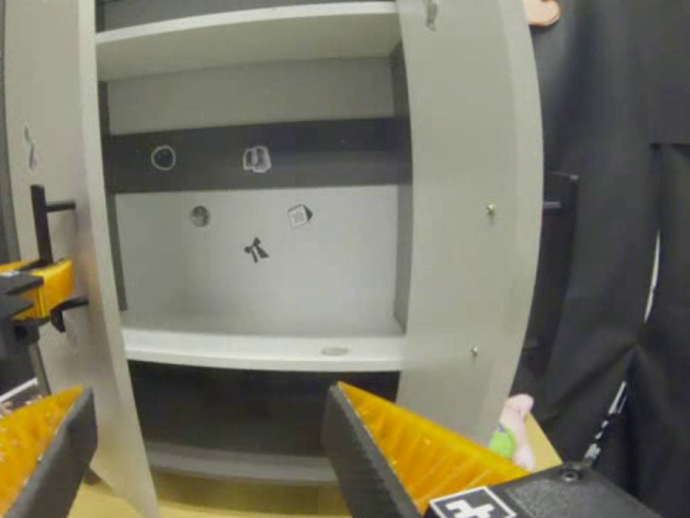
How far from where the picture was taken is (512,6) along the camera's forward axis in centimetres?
18.7

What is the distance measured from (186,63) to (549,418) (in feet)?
4.569

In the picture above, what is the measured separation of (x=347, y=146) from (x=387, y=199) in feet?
0.427

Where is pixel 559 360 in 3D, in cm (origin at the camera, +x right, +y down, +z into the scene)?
(62.0, 32.1, 116.5)

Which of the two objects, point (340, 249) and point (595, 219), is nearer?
point (340, 249)

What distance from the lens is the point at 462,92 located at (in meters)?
0.281

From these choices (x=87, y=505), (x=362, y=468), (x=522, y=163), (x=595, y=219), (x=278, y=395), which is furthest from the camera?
(x=595, y=219)

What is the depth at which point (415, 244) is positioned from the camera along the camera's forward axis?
1.621 ft

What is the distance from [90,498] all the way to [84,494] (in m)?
0.016

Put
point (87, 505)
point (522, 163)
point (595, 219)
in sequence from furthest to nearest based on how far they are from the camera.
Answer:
point (595, 219) → point (87, 505) → point (522, 163)

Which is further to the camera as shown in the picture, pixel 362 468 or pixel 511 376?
pixel 511 376

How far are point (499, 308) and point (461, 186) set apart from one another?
11.2 centimetres

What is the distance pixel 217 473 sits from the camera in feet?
2.099

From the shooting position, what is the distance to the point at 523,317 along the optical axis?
23.5 cm

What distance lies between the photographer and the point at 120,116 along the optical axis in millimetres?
755

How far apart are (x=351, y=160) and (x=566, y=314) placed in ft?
2.511

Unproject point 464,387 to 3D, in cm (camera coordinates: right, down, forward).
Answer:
(8.7, 9.9, 30.2)

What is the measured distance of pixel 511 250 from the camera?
22.9cm

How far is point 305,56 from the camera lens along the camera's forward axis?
62.9cm

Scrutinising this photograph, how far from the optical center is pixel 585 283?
43.49 inches

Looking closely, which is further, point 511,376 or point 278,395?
point 278,395

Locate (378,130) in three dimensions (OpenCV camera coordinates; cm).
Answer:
(6.8, -25.4, 79.0)

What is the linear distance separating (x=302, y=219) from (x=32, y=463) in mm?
776
